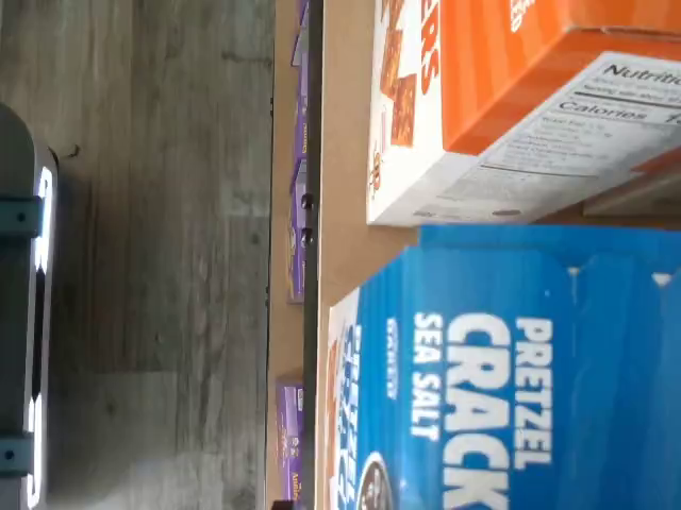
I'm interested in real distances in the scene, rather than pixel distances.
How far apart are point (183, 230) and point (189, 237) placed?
16 mm

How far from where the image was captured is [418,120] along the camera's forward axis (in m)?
0.231

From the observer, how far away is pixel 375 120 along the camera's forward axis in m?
0.316

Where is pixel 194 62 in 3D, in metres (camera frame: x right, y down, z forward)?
(-0.256, -0.338, 1.066)

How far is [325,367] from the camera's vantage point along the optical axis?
0.316 m

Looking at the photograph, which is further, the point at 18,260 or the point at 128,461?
the point at 128,461

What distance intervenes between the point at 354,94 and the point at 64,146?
817mm

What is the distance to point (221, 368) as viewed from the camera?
1.004 m

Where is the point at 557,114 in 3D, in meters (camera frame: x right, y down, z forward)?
(0.053, -0.039, 0.165)

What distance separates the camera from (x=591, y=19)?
12.4cm

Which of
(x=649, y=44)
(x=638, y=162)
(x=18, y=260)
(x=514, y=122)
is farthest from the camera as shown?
(x=18, y=260)

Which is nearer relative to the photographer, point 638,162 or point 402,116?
point 638,162

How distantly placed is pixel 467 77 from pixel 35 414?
65.2cm

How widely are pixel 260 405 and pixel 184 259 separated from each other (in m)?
0.259

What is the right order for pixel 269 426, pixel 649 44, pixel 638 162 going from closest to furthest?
pixel 649 44 < pixel 638 162 < pixel 269 426

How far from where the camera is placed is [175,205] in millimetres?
1029

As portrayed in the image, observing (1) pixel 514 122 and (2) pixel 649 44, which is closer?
(2) pixel 649 44

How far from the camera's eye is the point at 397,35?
0.269 metres

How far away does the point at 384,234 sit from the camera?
0.330 meters

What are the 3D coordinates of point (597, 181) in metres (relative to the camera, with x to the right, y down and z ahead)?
(0.086, -0.030, 0.223)

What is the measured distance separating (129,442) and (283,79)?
1.987ft

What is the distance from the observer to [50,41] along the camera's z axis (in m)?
1.031

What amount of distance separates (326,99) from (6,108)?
1.635ft
